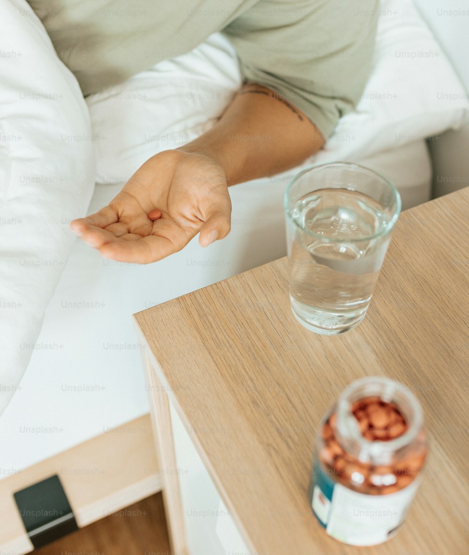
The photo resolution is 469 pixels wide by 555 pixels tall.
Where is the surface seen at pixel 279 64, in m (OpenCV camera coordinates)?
(0.07, -0.34, 0.82)

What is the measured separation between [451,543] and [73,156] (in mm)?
593

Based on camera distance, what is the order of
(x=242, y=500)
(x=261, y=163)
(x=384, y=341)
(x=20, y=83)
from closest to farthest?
(x=242, y=500) → (x=384, y=341) → (x=20, y=83) → (x=261, y=163)

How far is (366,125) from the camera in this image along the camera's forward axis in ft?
2.77

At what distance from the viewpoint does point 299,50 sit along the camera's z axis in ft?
2.65

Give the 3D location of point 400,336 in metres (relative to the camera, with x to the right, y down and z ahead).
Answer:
(0.16, 0.06, 0.49)

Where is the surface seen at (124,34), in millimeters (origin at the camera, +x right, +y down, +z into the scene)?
(-166, -364, 772)

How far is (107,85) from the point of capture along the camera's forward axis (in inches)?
32.0

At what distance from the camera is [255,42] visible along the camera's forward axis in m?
0.83

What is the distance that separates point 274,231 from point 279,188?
0.28 feet

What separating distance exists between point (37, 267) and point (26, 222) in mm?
55

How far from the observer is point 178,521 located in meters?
0.83

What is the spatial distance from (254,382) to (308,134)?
490 millimetres

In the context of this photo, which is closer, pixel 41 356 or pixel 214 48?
pixel 41 356

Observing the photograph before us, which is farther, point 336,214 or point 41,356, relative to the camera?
point 41,356

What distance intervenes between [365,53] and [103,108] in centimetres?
42

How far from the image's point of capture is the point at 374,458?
296 mm

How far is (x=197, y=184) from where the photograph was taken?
575 mm

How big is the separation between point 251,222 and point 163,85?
27 cm

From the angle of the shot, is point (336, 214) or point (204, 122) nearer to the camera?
point (336, 214)

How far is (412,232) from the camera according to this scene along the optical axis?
1.87ft

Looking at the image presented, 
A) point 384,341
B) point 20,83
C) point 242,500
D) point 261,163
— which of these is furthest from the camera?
point 261,163

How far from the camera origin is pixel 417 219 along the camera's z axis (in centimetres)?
58
